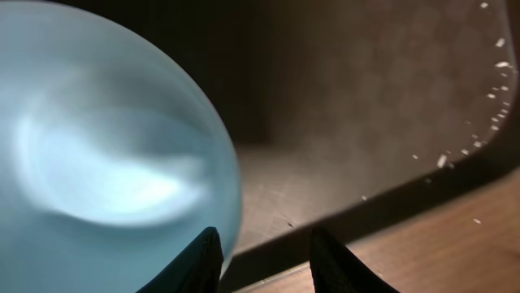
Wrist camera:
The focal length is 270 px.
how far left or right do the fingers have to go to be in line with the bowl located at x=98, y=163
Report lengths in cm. Approximately 8.1 centimetres to the left.
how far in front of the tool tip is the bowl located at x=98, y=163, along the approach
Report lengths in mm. Approximately 43 millimetres.
